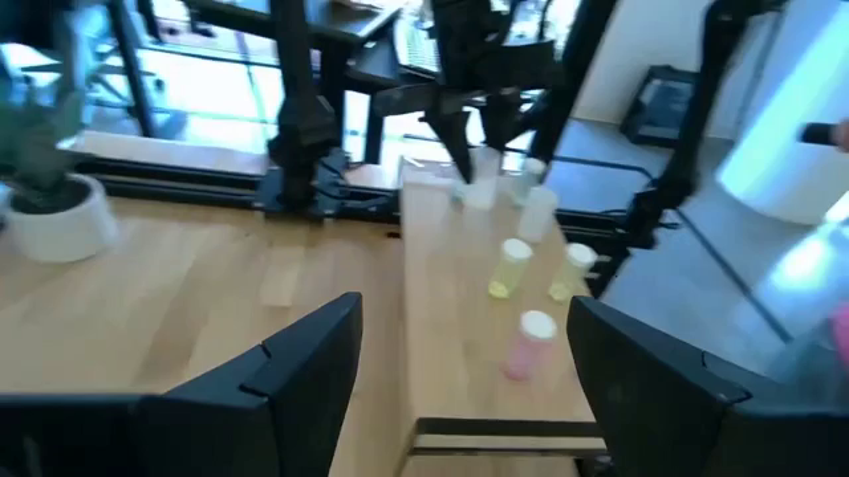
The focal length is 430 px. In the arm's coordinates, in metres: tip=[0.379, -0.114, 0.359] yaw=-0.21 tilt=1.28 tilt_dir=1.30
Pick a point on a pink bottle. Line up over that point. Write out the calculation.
Pink bottle: at (537, 326)
Where the gripper would land: below the image
Gap right in the image ≈ 0.104 m
Gap up in the image ≈ 0.146 m
Image right, in the arm's axes = (cos(yaw), sin(yaw)) = (cos(-0.21), sin(-0.21)) = (0.978, -0.208)
Image up, in the arm's axes = (-sin(yaw), cos(yaw)) = (0.208, 0.978)
Move = gap right × image right + gap up × image up = 0.104 × (0.978, -0.208) + 0.146 × (0.208, 0.978) = (0.132, 0.121) m
Goal = tip + move = (0.379, -0.114) + (0.132, 0.121) = (0.511, 0.007) m
Distance to move = √(0.132² + 0.121²) = 0.179 m
Lined up before the move (within 0.02 m)? 0.179 ≥ 0.02, so no
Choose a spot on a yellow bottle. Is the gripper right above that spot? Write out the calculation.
Yellow bottle: at (518, 252)
Where the gripper would land: below the image
Gap right in the image ≈ 0.099 m
Gap up in the image ≈ 0.229 m
Image right, in the arm's axes = (cos(yaw), sin(yaw)) = (cos(-0.21), sin(-0.21)) = (0.978, -0.208)
Image up, in the arm's axes = (-sin(yaw), cos(yaw)) = (0.208, 0.978)
Move = gap right × image right + gap up × image up = 0.099 × (0.978, -0.208) + 0.229 × (0.208, 0.978) = (0.144, 0.203) m
Goal = tip + move = (0.379, -0.114) + (0.144, 0.203) = (0.523, 0.089) m
Distance to move = √(0.144² + 0.203²) = 0.249 m
Lined up (within 0.02 m)? 0.249 ≥ 0.02, so no
